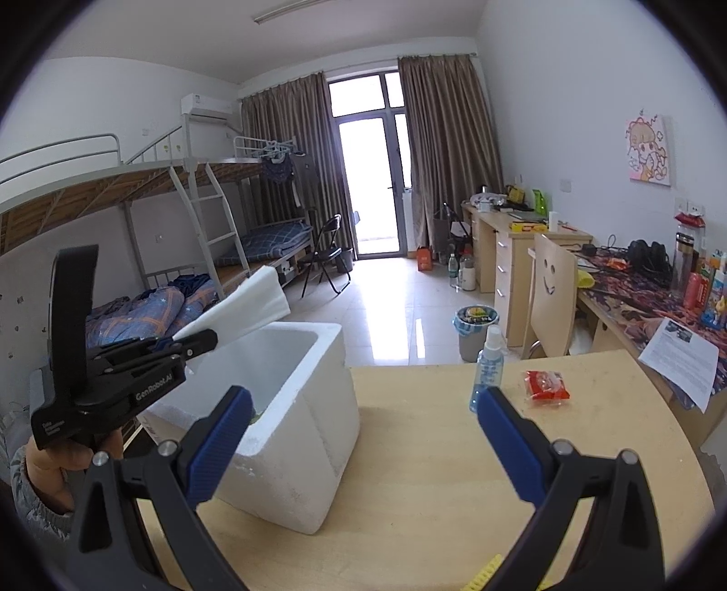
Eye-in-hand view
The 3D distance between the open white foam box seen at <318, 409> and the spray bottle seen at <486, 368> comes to 0.21 metres.
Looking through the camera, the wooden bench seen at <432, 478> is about 0.27 metres away.
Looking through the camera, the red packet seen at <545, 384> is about 0.33 metres away.
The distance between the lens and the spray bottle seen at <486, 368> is 0.32 metres.
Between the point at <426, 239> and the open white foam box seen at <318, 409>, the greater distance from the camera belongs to the point at <426, 239>.
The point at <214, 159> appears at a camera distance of 1.67 metres.
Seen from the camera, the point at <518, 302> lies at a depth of 1.47 metres.
